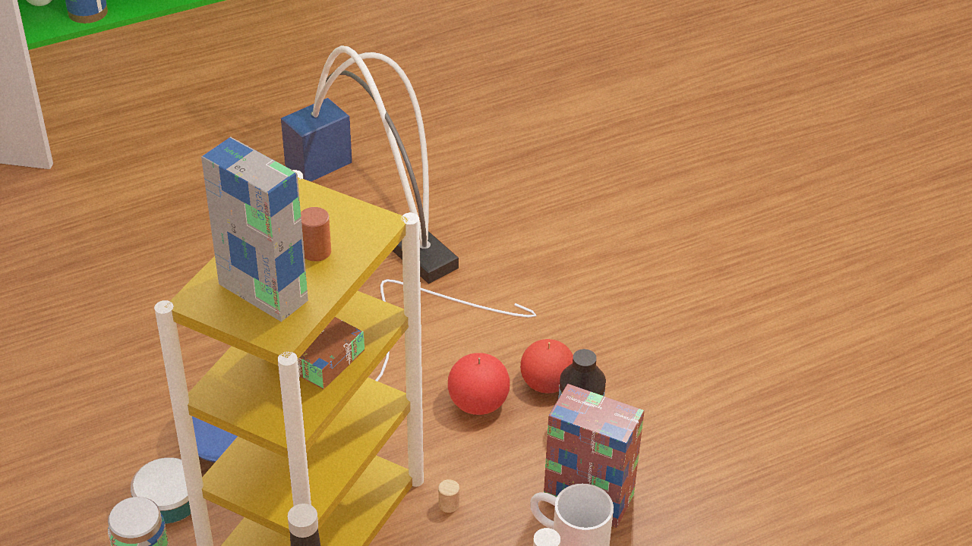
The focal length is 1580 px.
the mug located at (578, 513) camera depth:
6 feet
the cylinder located at (449, 496) depth estimate:
6 feet
the box located at (594, 446) depth value:
6 feet
the spot at pixel (168, 460) camera range:
7 feet
depth of the spot at pixel (499, 380):
7 feet
sensor-to-spot at pixel (591, 528) distance:
6 feet
farther-by the spot at pixel (762, 105) vs the spot at pixel (220, 434):
2 feet
foreground pick, the spot at pixel (356, 302) vs the spot at pixel (201, 187):
the spot at pixel (356, 302)
